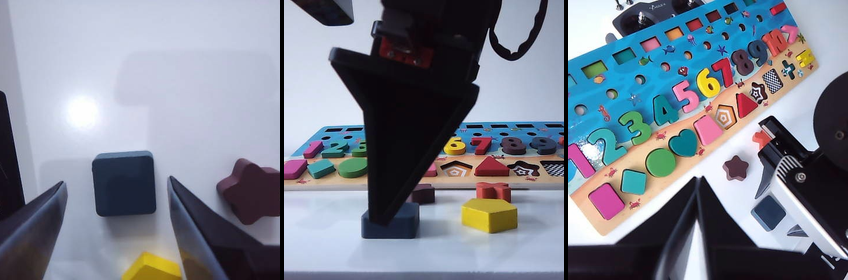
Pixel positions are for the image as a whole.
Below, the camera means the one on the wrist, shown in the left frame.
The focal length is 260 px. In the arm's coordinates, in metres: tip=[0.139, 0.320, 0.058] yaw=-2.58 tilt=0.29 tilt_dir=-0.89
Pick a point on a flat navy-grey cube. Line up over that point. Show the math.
Flat navy-grey cube: pixel (123, 184)
Going straight down, the gripper lands at: (116, 186)
Error right in the picture ≈ 0.005 m
Error up in the picture ≈ 0.002 m
Picture right, in the arm's axes = (cos(yaw), sin(yaw)) = (cos(-2.58), sin(-2.58)) = (-0.846, -0.533)
Picture up, in the arm's axes = (-sin(yaw), cos(yaw)) = (0.533, -0.846)
Move = error right × picture right + error up × picture up = 0.005 × (-0.846, -0.533) + 0.002 × (0.533, -0.846) = (-0.003, -0.004) m
New position = tip + move = (0.139, 0.320) + (-0.003, -0.004) = (0.136, 0.316) m
Distance to move = √((-0.003)² + (-0.004)²) = 0.005 m
Lined up to begin with (within 0.02 m)? 0.005 < 0.02, so yes
